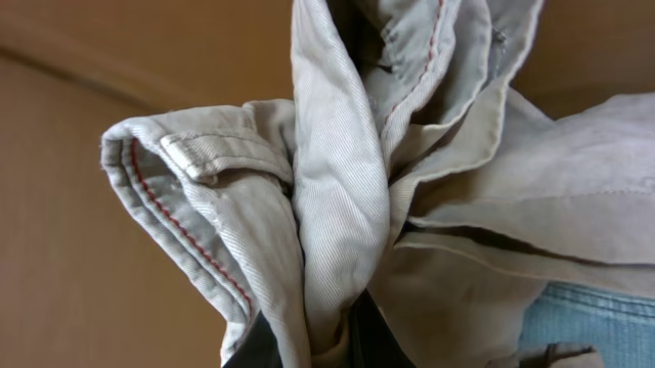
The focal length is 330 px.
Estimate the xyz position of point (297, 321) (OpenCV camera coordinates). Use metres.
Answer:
(-0.007, 0.030, 0.073)

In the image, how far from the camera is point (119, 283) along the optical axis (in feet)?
0.86

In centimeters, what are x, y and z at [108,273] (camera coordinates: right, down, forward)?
(-17.4, 7.0, 26.0)

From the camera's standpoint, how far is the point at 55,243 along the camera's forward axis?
0.846 feet

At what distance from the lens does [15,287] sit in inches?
10.40

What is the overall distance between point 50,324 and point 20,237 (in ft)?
0.24

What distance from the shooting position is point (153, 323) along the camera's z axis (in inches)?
10.47

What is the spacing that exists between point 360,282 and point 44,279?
30.0cm

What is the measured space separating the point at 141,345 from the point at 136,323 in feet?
0.06

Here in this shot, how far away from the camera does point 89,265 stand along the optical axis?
0.26 m

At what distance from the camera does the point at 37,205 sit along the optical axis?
0.832 feet

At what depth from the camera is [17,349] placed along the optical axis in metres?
0.27

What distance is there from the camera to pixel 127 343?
0.885 ft

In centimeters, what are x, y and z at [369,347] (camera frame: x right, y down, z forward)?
(0.8, 3.0, 6.1)

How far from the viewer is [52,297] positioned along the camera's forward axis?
0.870ft
